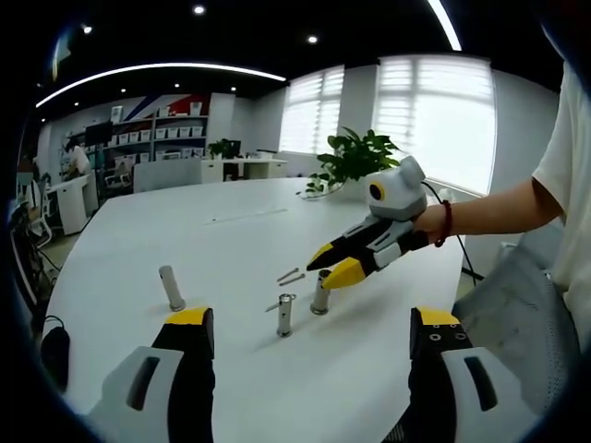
What's the extra depth of pixel (x=270, y=168) beyond pixel (x=414, y=128)?
A: 124 centimetres
B: 182 centimetres
-> A
What's the extra depth of pixel (x=294, y=162) beyond pixel (x=288, y=304)?
A: 644 centimetres
B: 364 centimetres
-> B
What's the extra depth of pixel (x=203, y=133) beyond pixel (x=205, y=356)?
A: 245 centimetres
B: 1119 centimetres
C: 675 centimetres
D: 407 centimetres
-> D
What's the depth to pixel (x=184, y=139)?
A: 197 centimetres
B: 385 centimetres
-> B
Tell me the distance between pixel (x=184, y=139) and pixel (x=270, y=168).
A: 768 centimetres
B: 463 centimetres
C: 279 centimetres
D: 168 centimetres
-> C
